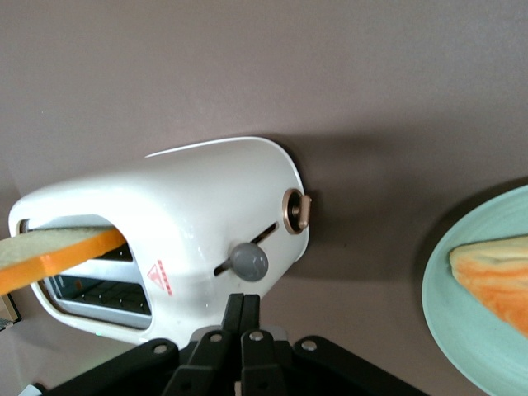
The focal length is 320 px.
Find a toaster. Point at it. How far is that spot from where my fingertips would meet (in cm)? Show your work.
Where the fingertips would meet: at (247, 308), depth ≈ 15.5 cm
Toaster: at (211, 214), depth ≈ 19.1 cm
Ahead = object depth - fingertip depth = 19.1 - 15.5 = 3.6 cm
Right of the fingertips ≈ -2.4 cm
Down from the fingertips ≈ -4.4 cm
Straight-line distance = √(ahead² + right² + down²) = √(3.6² + (-2.4)² + (-4.4)²) = 6.2 cm
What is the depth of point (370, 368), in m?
0.092
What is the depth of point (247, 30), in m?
0.287
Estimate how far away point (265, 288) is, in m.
0.235
